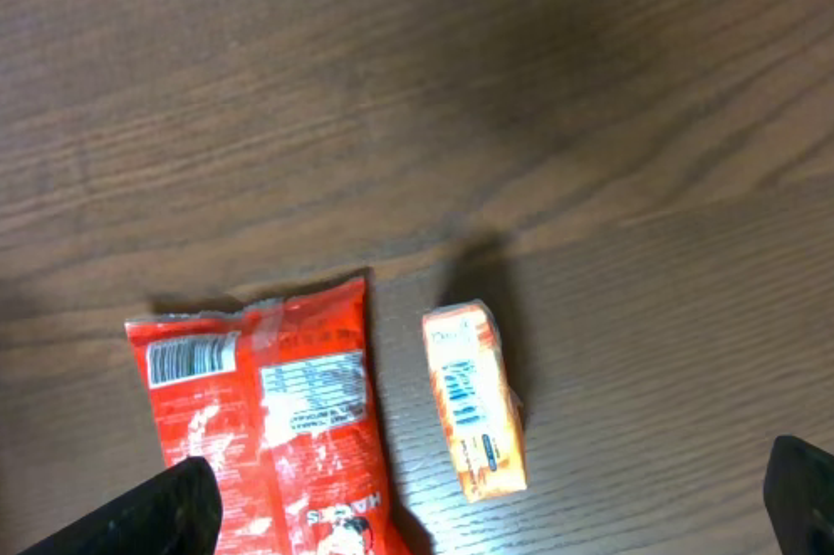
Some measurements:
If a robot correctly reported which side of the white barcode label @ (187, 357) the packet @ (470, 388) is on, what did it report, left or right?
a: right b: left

a: right

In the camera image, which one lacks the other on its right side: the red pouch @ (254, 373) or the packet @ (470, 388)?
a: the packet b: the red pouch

a: the packet

